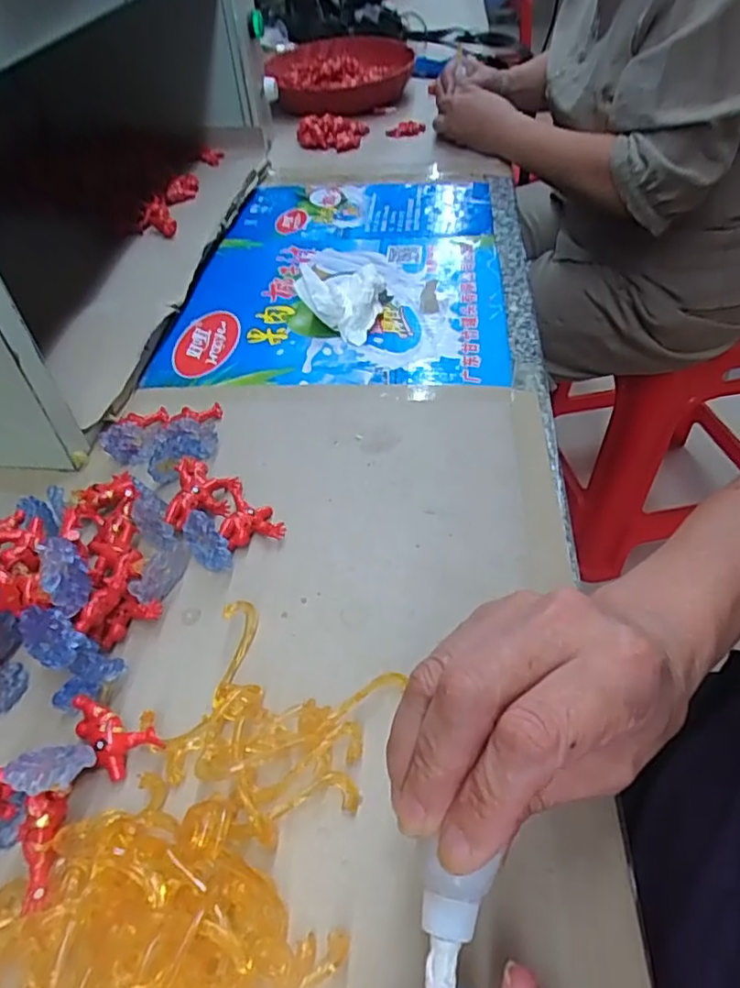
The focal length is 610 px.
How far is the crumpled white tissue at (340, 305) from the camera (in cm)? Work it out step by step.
Edges: (295, 292), (386, 292)
Actual size ≈ 7.8 cm
Size in the image = 386 − 295 = 91 px
Distance = focal length × actual size / size in the image = 610 × 7.8 / 91 = 52.3 cm
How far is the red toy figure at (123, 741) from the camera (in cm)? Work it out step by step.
Edges: (73, 701), (126, 765)
Actual size ≈ 4.0 cm
Size in the image = √((126 − 73)² + (765 − 701)²) = 83 px
Distance = focal length × actual size / size in the image = 610 × 4.0 / 83 = 29.4 cm
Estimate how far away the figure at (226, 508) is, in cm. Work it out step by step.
Edges: (177, 491), (284, 534)
Actual size ≈ 7.1 cm
Size in the image = √((284 − 177)² + (534 − 491)²) = 115 px
Distance = focal length × actual size / size in the image = 610 × 7.1 / 115 = 37.7 cm
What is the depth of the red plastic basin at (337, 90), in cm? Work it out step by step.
Edges: (265, 76), (411, 76)
Actual size ≈ 23.3 cm
Size in the image = 411 − 265 = 146 px
Distance = focal length × actual size / size in the image = 610 × 23.3 / 146 = 97.3 cm
